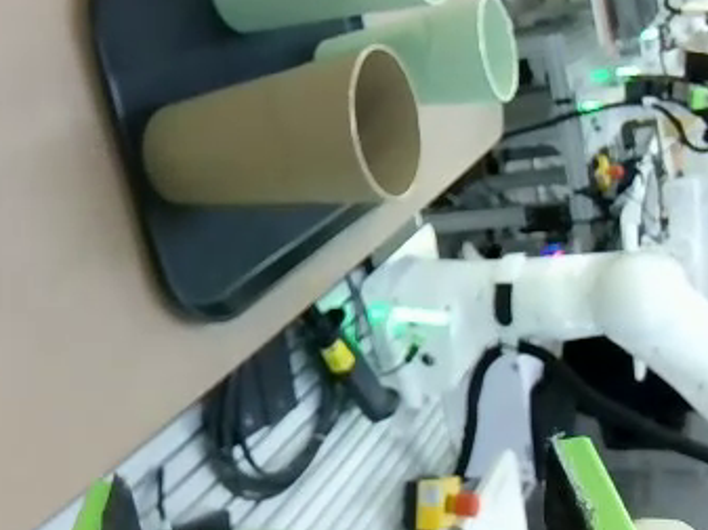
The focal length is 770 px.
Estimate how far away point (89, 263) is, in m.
0.43
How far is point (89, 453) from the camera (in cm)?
41.2
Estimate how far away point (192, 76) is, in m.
0.52
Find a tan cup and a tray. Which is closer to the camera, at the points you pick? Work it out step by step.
Tan cup: at (326, 131), depth ~ 38.9 cm
Tray: at (167, 49), depth ~ 50.3 cm
Comparison: 38.9 < 50.3
Closer to the camera: tan cup
